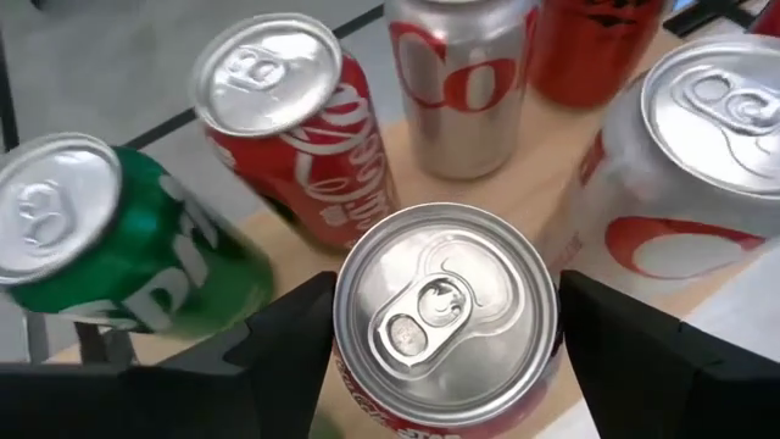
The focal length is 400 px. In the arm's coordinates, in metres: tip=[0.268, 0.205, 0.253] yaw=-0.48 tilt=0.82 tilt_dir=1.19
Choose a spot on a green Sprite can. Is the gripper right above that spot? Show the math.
Green Sprite can: pixel (135, 268)
Spot straight below the gripper: (430, 292)
Gap right in the picture ≈ -0.101 m
Gap up in the picture ≈ 0.015 m
Picture right, in the arm's axes = (cos(yaw), sin(yaw)) = (cos(-0.48), sin(-0.48)) = (0.887, -0.462)
Picture up, in the arm's axes = (-sin(yaw), cos(yaw)) = (0.462, 0.887)
Move = gap right × picture right + gap up × picture up = -0.101 × (0.887, -0.462) + 0.015 × (0.462, 0.887) = (-0.083, 0.060) m
Goal = tip + move = (0.268, 0.205) + (-0.083, 0.060) = (0.185, 0.265) m
Distance to move = √((-0.083)² + 0.060²) = 0.102 m
Lined up (within 0.02 m)? 0.102 ≥ 0.02, so no
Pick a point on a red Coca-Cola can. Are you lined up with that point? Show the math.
Red Coca-Cola can: pixel (445, 310)
Spot straight below the gripper: (430, 292)
Gap right in the picture ≈ 0.003 m
Gap up in the picture ≈ -0.008 m
Picture right, in the arm's axes = (cos(yaw), sin(yaw)) = (cos(-0.48), sin(-0.48)) = (0.887, -0.462)
Picture up, in the arm's axes = (-sin(yaw), cos(yaw)) = (0.462, 0.887)
Move = gap right × picture right + gap up × picture up = 0.003 × (0.887, -0.462) + (-0.008) × (0.462, 0.887) = (-0.001, -0.008) m
Goal = tip + move = (0.268, 0.205) + (-0.001, -0.008) = (0.267, 0.197) m
Distance to move = √((-0.001)² + (-0.008)²) = 0.008 m
Lined up (within 0.02 m)? 0.008 < 0.02, so yes
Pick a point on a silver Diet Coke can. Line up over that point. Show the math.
Silver Diet Coke can: pixel (463, 85)
Spot straight below the gripper: (430, 292)
Gap right in the picture ≈ 0.017 m
Gap up in the picture ≈ 0.093 m
Picture right, in the arm's axes = (cos(yaw), sin(yaw)) = (cos(-0.48), sin(-0.48)) = (0.887, -0.462)
Picture up, in the arm's axes = (-sin(yaw), cos(yaw)) = (0.462, 0.887)
Move = gap right × picture right + gap up × picture up = 0.017 × (0.887, -0.462) + 0.093 × (0.462, 0.887) = (0.058, 0.075) m
Goal = tip + move = (0.268, 0.205) + (0.058, 0.075) = (0.326, 0.280) m
Distance to move = √(0.058² + 0.075²) = 0.095 m
Already lined up (within 0.02 m)? 0.095 ≥ 0.02, so no
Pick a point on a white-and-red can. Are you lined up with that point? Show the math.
White-and-red can: pixel (695, 160)
Spot straight below the gripper: (430, 292)
Gap right in the picture ≈ 0.071 m
Gap up in the picture ≈ 0.029 m
Picture right, in the arm's axes = (cos(yaw), sin(yaw)) = (cos(-0.48), sin(-0.48)) = (0.887, -0.462)
Picture up, in the arm's axes = (-sin(yaw), cos(yaw)) = (0.462, 0.887)
Move = gap right × picture right + gap up × picture up = 0.071 × (0.887, -0.462) + 0.029 × (0.462, 0.887) = (0.076, -0.007) m
Goal = tip + move = (0.268, 0.205) + (0.076, -0.007) = (0.344, 0.198) m
Distance to move = √(0.076² + (-0.007)²) = 0.076 m
Lined up (within 0.02 m)? 0.076 ≥ 0.02, so no
